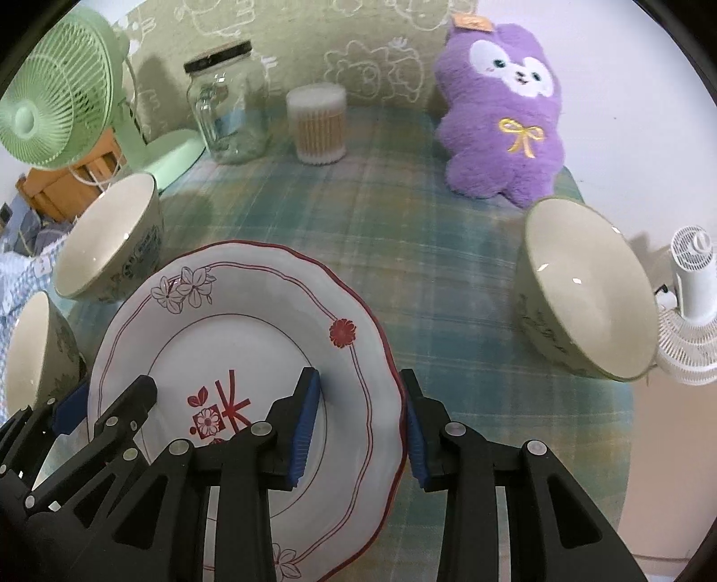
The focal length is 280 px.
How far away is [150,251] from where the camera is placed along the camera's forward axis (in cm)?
16.4

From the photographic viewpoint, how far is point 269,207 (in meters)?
0.229

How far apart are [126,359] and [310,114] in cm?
24.1

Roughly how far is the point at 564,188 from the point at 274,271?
349mm

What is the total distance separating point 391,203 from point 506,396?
0.585 ft

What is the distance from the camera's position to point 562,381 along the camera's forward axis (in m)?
0.155

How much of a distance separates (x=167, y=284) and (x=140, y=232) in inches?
2.25

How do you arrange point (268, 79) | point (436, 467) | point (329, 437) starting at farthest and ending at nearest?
point (268, 79), point (329, 437), point (436, 467)

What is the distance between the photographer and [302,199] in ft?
0.763

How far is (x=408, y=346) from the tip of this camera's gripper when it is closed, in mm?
54

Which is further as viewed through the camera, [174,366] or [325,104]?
[325,104]

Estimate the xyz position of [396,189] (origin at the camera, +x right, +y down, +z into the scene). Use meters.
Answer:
(0.036, -0.107, 0.236)

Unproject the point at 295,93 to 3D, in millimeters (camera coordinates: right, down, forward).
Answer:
(-59, -205, 203)

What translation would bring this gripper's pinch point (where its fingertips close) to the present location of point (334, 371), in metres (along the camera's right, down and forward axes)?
(-0.010, -0.009, -0.016)

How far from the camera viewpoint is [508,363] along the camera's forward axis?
164 mm

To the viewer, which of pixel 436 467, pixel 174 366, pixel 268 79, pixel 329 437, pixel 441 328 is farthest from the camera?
pixel 268 79

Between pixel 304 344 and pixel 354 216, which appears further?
pixel 354 216

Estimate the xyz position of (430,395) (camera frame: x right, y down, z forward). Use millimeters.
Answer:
(45, 54, 157)

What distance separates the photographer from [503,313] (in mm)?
180

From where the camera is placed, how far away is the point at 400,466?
8.6 cm

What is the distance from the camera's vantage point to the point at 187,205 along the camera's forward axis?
24.1 cm

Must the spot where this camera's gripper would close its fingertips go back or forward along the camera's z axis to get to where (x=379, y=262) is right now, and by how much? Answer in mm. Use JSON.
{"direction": "forward", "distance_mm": 71}

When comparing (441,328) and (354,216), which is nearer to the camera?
(441,328)

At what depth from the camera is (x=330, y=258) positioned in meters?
0.202

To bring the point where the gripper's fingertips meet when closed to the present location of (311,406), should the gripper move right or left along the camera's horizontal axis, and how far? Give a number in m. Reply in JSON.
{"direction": "left", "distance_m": 0.018}

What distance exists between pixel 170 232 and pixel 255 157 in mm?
126

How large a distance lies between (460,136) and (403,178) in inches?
2.78
